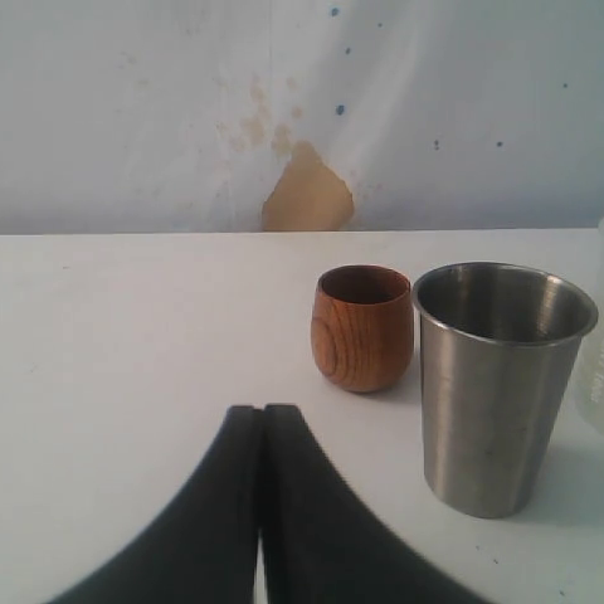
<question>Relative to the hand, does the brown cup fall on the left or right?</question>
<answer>Right</answer>
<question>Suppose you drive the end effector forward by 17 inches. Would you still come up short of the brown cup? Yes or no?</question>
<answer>No</answer>
